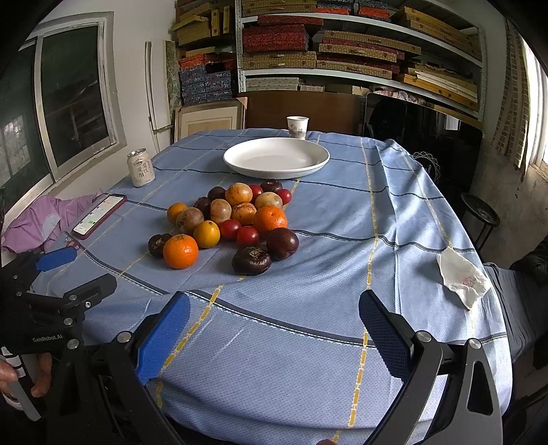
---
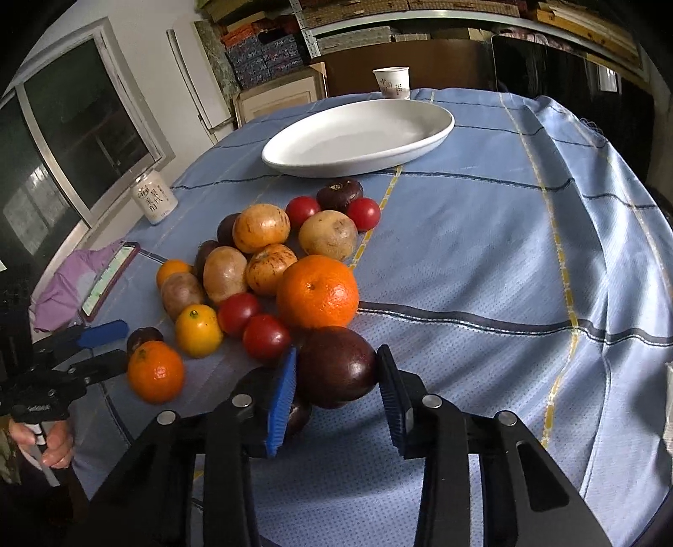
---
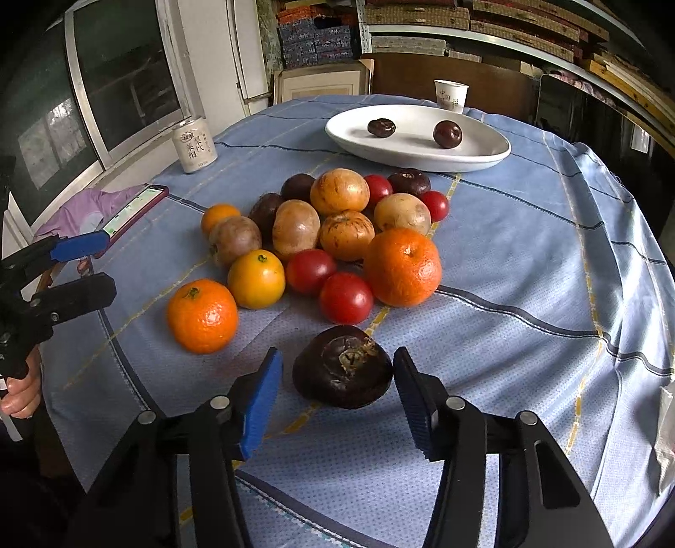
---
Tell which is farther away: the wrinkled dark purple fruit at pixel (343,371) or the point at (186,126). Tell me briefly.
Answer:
I think the point at (186,126).
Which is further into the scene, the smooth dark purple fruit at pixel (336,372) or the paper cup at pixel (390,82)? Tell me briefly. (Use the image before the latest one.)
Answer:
The paper cup.
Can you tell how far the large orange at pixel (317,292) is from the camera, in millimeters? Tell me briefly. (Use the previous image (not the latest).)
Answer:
I'd say 134 millimetres.
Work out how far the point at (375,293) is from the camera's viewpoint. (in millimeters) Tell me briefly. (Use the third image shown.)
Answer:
About 147 millimetres from the camera.
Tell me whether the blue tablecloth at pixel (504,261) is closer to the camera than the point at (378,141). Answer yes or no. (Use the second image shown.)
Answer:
yes
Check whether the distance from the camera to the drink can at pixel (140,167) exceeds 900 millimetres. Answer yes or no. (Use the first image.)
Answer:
no
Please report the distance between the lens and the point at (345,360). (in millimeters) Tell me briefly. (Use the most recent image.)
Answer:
114 millimetres.
